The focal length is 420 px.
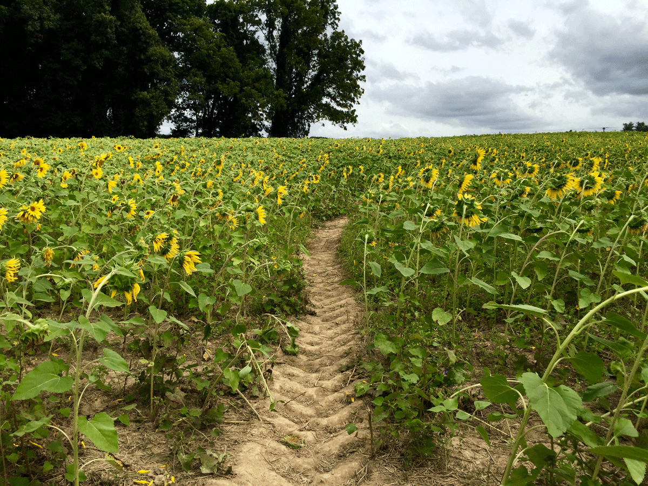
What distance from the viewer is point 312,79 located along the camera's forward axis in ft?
116

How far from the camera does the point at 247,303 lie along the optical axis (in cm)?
374

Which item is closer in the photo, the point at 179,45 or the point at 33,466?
the point at 33,466

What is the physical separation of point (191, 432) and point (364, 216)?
4.69 meters

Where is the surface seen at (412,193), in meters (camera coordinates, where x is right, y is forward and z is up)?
(0.95, 4.46, 0.54)

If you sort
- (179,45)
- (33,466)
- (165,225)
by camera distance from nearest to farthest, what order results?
(33,466) < (165,225) < (179,45)

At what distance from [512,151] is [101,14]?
23785 mm

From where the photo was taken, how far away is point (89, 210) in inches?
178

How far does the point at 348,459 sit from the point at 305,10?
3619 cm

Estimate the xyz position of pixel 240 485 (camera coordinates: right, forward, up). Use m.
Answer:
(-0.41, 2.03, -1.18)

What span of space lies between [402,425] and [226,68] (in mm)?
33455

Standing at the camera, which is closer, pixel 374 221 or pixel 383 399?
pixel 383 399

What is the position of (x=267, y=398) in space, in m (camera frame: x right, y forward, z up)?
(-0.38, 2.78, -1.04)

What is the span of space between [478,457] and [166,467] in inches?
61.8

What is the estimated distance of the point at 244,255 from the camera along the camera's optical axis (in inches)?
124

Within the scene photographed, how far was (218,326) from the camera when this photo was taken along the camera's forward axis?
9.83ft

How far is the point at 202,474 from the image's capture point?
206cm

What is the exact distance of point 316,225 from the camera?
750 cm

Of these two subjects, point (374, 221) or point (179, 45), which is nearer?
point (374, 221)

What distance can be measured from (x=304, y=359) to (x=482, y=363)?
132cm

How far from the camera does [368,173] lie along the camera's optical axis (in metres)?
9.27

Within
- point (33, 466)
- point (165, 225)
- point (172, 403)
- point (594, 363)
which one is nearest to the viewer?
point (594, 363)

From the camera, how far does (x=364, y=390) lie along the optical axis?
2387mm
